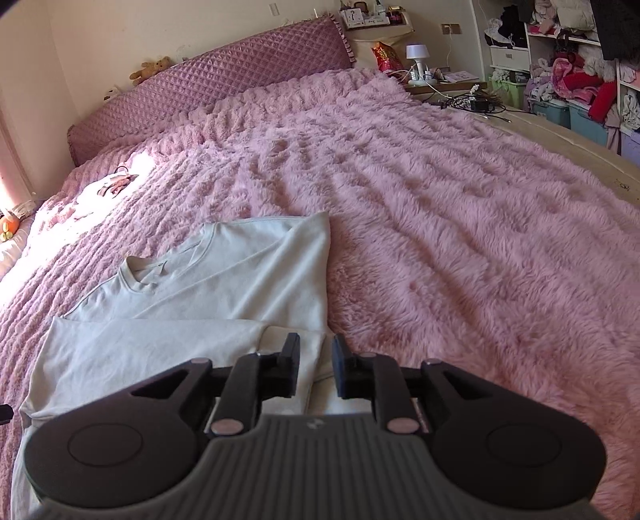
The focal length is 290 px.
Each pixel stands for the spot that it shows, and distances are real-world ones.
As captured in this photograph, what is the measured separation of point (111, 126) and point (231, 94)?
863mm

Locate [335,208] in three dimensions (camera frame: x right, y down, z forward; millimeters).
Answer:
(27, -86, 411)

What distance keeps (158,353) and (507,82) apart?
247.6 cm

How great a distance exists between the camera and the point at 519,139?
0.522m

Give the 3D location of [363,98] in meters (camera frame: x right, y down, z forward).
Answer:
(0.179, -0.649, 0.991)

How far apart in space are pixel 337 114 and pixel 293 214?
0.716m

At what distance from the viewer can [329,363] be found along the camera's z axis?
0.224m

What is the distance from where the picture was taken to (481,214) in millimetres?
302

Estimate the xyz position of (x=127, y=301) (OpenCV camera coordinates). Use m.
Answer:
(-0.277, 0.046, 0.380)

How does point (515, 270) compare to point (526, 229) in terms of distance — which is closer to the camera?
point (515, 270)

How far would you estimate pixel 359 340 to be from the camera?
235mm

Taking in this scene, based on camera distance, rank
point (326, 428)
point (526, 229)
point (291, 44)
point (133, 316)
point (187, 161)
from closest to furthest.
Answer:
point (326, 428), point (526, 229), point (133, 316), point (187, 161), point (291, 44)

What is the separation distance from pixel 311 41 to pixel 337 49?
0.164m

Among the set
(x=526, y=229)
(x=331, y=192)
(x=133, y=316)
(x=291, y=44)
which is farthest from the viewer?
(x=291, y=44)

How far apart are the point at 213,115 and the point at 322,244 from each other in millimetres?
1323

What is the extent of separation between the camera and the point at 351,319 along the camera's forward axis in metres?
0.255

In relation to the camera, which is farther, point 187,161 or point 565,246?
point 187,161

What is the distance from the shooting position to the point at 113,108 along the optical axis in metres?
1.449

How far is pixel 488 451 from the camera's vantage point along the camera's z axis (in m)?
0.044

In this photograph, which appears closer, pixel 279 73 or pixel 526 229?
pixel 526 229

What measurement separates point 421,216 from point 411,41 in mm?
1808

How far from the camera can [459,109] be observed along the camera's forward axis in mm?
900

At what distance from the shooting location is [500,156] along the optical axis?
40.9 centimetres
